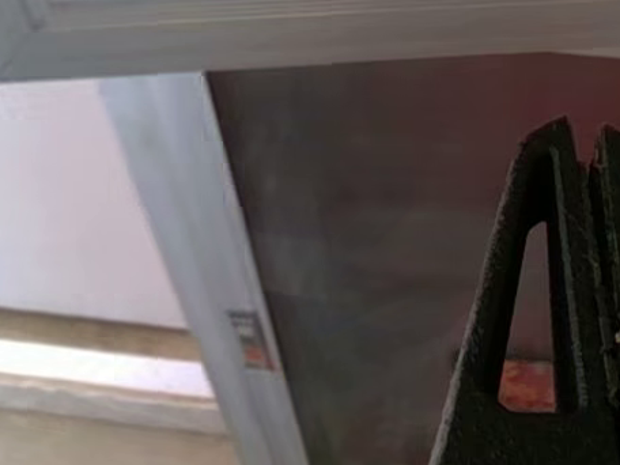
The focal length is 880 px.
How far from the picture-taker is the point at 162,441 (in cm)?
131.7

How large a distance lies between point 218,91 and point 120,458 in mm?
888

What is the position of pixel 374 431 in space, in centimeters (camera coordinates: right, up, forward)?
(6.1, -18.1, 82.6)

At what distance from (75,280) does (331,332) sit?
0.534 metres

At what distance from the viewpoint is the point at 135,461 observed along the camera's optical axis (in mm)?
1305

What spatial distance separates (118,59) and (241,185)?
0.253 m

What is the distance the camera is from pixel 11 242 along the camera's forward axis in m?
1.123

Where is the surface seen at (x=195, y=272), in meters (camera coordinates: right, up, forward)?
(-0.080, -0.028, 0.686)

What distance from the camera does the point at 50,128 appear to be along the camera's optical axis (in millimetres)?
944

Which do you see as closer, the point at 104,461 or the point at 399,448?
the point at 399,448

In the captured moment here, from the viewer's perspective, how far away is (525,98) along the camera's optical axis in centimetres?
47.6

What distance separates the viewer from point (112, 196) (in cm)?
100.8

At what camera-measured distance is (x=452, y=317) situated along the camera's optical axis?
0.658 m

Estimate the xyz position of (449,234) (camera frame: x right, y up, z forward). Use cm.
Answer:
(9.3, -0.1, 58.3)

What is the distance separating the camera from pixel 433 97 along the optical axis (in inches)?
19.49

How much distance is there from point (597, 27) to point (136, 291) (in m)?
0.891

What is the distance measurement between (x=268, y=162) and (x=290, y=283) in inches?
5.01

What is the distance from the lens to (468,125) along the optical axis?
504 mm

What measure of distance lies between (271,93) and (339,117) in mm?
41
